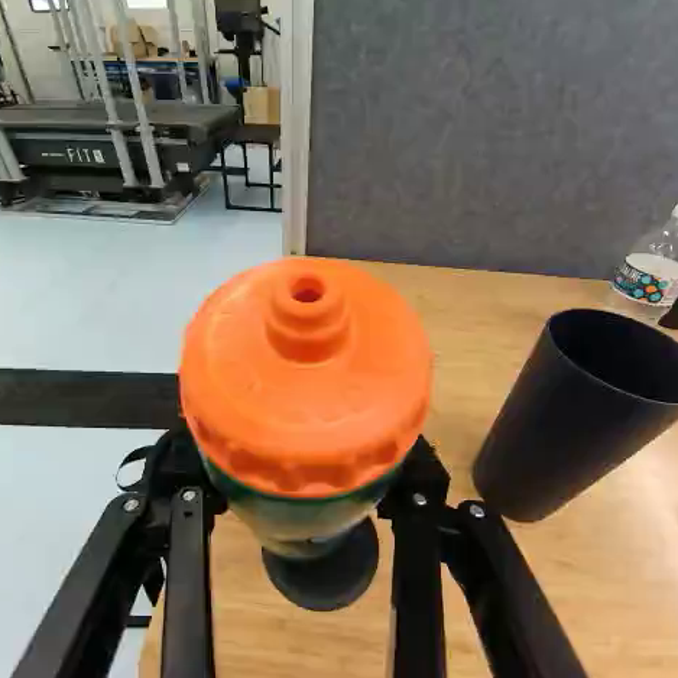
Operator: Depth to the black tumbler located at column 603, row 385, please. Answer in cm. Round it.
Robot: Around 19 cm.
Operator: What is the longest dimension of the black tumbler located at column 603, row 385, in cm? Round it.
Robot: About 18 cm.
